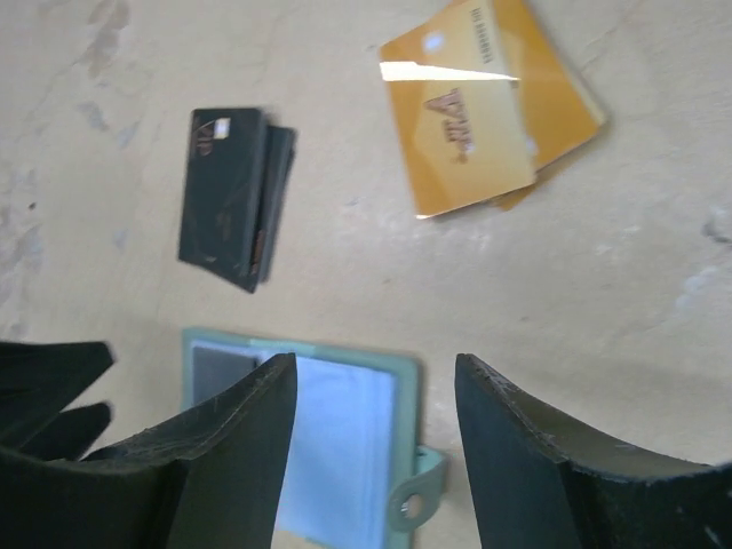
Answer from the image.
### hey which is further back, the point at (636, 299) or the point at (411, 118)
the point at (411, 118)

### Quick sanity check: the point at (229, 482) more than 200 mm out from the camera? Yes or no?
no

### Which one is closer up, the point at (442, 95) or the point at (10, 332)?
the point at (442, 95)

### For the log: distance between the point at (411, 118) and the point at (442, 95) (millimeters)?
17 mm

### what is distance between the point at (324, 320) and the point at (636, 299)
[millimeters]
147 mm

